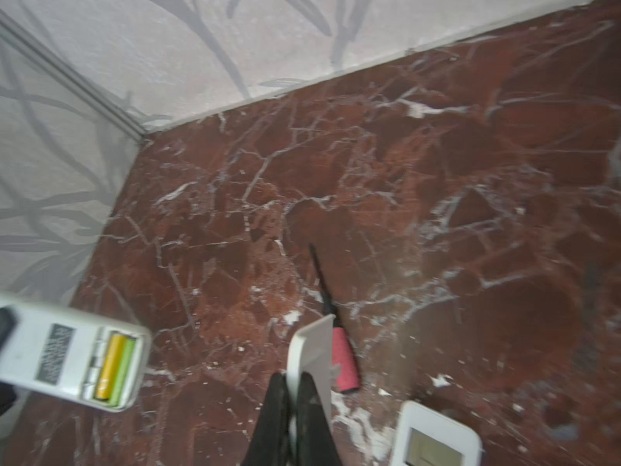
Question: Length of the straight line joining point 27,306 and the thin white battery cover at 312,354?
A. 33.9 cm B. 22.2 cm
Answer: B

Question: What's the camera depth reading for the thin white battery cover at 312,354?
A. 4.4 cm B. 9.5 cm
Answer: B

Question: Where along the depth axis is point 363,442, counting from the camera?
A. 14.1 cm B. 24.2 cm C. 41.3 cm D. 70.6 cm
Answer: B

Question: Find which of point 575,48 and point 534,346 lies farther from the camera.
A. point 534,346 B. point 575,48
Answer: B

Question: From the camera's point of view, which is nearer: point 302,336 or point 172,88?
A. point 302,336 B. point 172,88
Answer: A

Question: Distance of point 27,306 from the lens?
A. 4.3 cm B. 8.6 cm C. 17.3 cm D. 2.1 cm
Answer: C

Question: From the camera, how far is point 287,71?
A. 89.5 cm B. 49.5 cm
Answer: B

